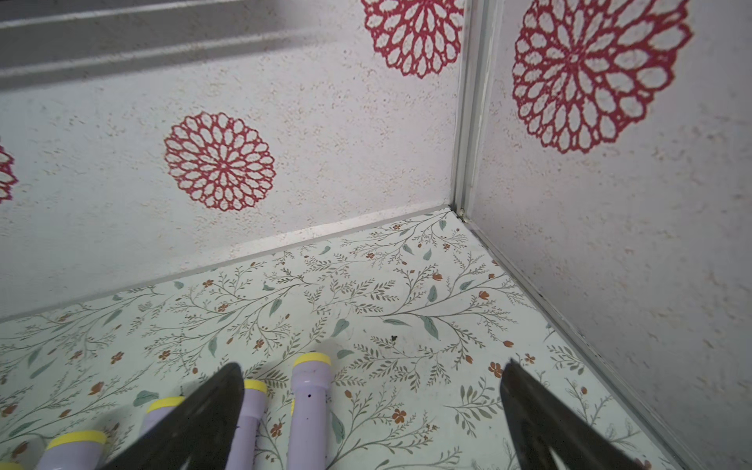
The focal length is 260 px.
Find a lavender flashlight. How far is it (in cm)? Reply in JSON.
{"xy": [311, 367], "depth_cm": 30.1}
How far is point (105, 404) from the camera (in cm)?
33.6
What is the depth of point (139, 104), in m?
0.384
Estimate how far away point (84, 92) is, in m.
0.359
